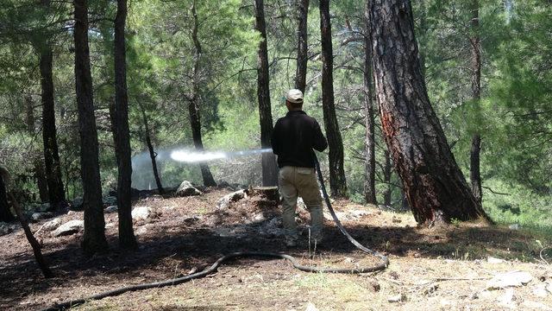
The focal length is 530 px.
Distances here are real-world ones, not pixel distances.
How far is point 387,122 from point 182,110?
10584mm

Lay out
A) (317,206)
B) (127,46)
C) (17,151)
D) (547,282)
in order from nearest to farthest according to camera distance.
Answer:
(547,282) < (317,206) < (127,46) < (17,151)

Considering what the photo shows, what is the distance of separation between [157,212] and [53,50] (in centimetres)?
336

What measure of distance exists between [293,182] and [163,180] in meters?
45.3

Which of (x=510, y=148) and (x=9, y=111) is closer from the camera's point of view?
(x=510, y=148)

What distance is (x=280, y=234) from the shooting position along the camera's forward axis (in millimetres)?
7602

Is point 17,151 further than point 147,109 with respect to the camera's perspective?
Yes

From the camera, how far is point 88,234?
709cm

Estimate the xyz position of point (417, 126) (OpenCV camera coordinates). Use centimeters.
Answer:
(189, -39, 715)

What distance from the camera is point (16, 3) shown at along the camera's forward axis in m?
7.57

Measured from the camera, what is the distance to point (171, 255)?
6543 mm

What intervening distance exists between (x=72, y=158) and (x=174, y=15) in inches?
202

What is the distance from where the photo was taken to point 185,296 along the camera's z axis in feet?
15.5

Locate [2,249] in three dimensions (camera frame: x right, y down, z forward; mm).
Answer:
(-4518, 1544, 8820)

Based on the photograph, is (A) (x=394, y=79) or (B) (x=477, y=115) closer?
(A) (x=394, y=79)

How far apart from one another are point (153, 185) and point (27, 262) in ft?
140

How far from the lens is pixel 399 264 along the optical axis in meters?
5.45

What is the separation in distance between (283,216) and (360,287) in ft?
7.53

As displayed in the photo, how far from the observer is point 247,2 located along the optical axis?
17250mm

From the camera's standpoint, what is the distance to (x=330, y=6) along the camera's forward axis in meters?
19.3

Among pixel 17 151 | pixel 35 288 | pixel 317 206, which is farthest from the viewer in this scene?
pixel 17 151

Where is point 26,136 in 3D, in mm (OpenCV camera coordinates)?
(-9335, -725, 19984)

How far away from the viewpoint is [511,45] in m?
12.5
